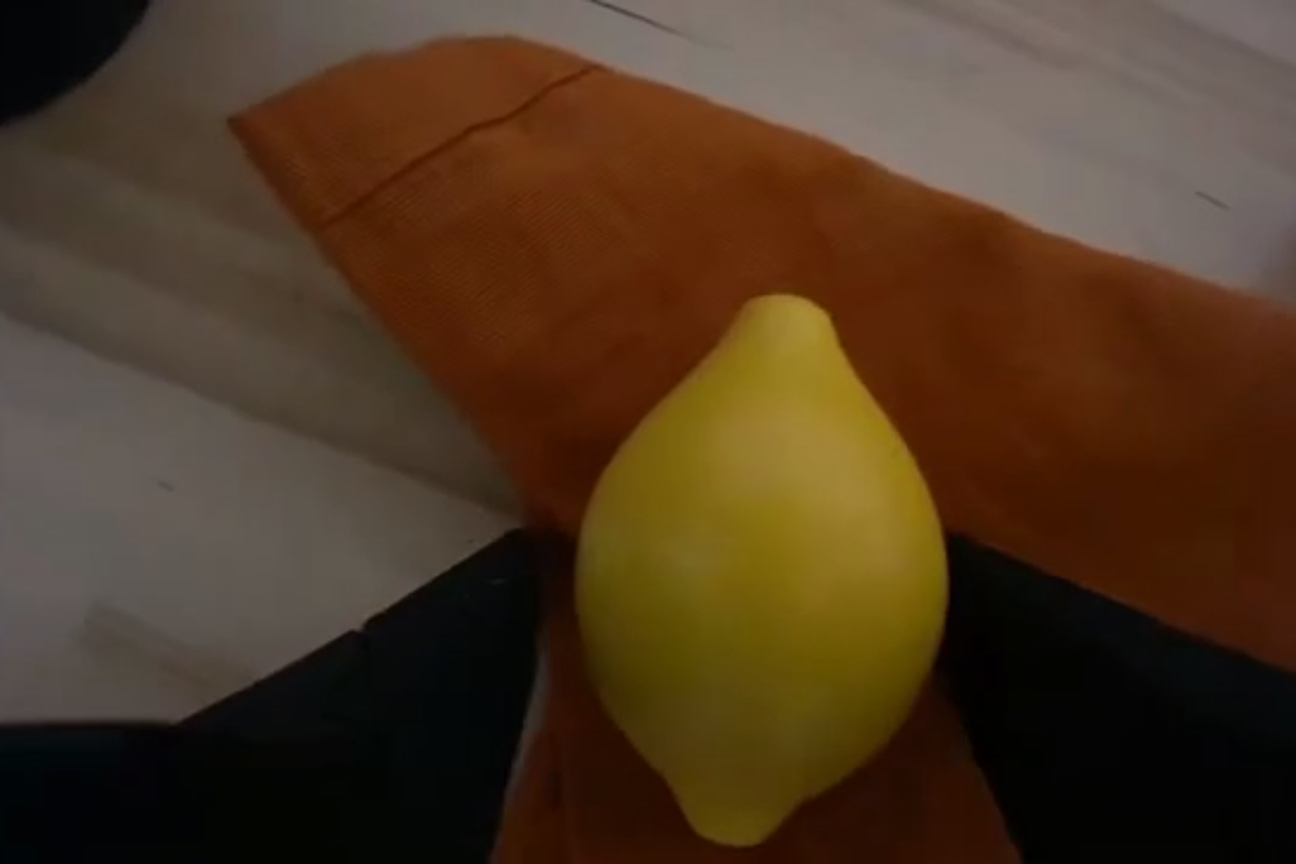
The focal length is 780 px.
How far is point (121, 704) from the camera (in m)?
0.10
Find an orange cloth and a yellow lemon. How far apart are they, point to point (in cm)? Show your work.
Orange cloth: pixel (1138, 409), depth ≈ 9.9 cm
Yellow lemon: pixel (759, 565), depth ≈ 7.7 cm
Offset across the image ≈ 5.4 cm
Depth offset = 9.9 - 7.7 = 2.2 cm
Total distance = sqrt(offset across the image^2 + depth offset^2) = sqrt(5.4^2 + 2.2^2) = 5.8 cm
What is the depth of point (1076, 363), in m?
0.10
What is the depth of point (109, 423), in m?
0.11
